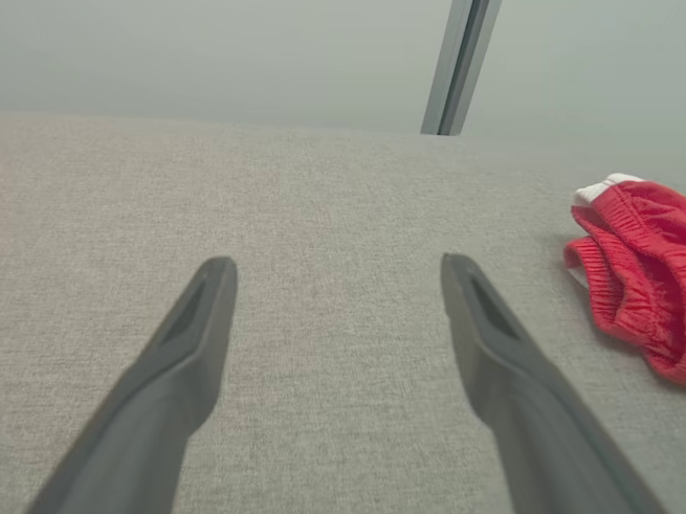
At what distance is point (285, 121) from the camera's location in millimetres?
722

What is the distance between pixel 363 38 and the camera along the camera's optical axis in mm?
669

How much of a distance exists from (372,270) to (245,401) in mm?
101

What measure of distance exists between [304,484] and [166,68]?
606mm

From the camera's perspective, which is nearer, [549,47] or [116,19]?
[116,19]

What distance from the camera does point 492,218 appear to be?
336 mm

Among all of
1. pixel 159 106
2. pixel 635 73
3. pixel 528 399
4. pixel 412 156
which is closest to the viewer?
pixel 528 399

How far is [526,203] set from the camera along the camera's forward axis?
358 mm

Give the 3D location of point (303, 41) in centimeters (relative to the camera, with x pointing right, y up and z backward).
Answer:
(-5.2, 28.2, -65.9)

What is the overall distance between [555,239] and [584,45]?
0.546m

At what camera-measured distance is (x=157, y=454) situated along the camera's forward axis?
71mm

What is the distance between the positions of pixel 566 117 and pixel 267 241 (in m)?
0.682

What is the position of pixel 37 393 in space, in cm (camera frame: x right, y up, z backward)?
(-11.5, -5.1, -19.5)

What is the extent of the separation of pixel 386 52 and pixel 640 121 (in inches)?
17.61

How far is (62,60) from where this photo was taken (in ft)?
2.038

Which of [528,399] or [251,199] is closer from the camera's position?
[528,399]

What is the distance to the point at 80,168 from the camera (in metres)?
0.327

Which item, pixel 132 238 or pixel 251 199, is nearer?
pixel 132 238

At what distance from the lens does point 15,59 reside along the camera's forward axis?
610mm

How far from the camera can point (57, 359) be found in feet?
0.677

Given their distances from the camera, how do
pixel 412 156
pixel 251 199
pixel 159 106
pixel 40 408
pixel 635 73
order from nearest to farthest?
pixel 40 408 < pixel 251 199 < pixel 412 156 < pixel 159 106 < pixel 635 73

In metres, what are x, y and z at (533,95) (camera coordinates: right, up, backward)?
(0.290, 0.246, -0.769)
